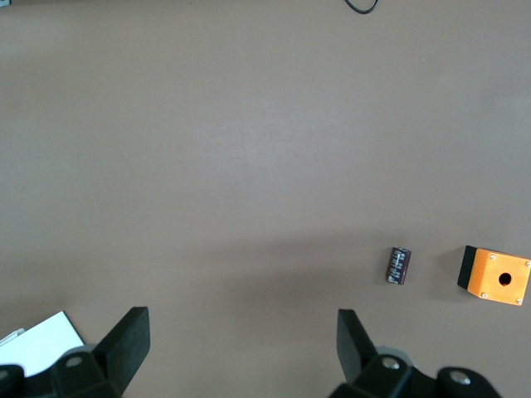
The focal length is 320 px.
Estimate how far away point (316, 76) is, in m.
0.567
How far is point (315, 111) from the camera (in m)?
0.571
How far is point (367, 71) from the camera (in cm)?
56.4
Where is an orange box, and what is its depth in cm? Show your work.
Pixel: (493, 275)
Edge pixels: (488, 299), (499, 252)
Size in the image = √((499 - 488)² + (299 - 252)²) = 48 px
Actual size ≈ 7.9 cm
Distance from the camera = focal length · actual size / size in the image = 320 · 7.9 / 48 = 52.7 cm
